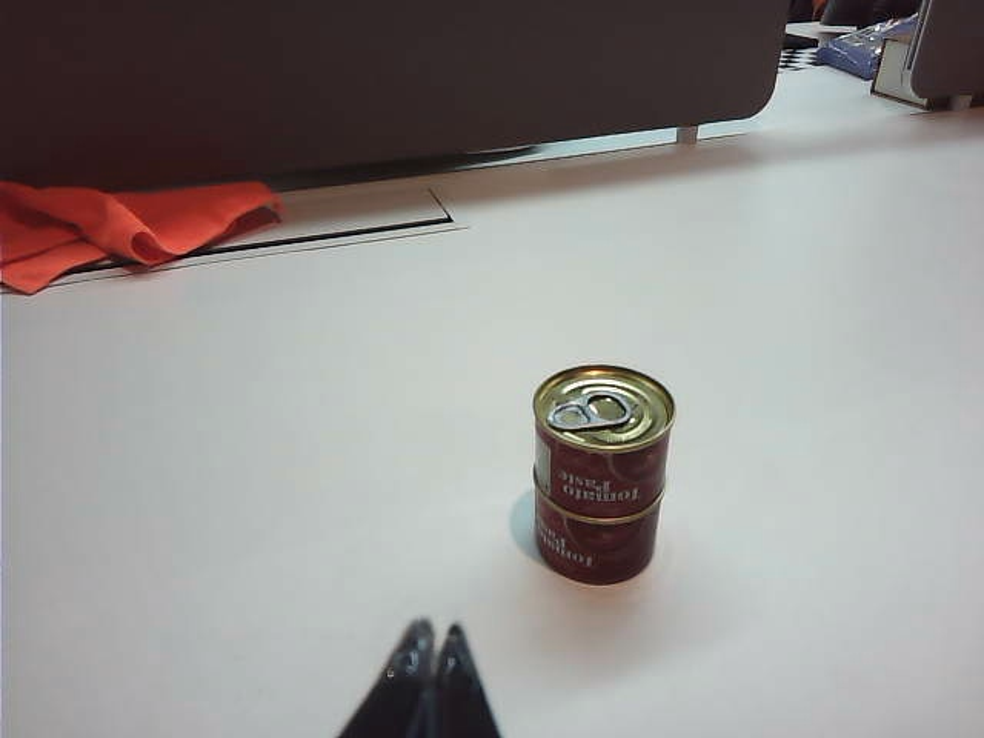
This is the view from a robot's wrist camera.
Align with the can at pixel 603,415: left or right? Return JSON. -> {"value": "right"}
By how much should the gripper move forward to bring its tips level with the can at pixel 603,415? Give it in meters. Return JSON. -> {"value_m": 0.156}
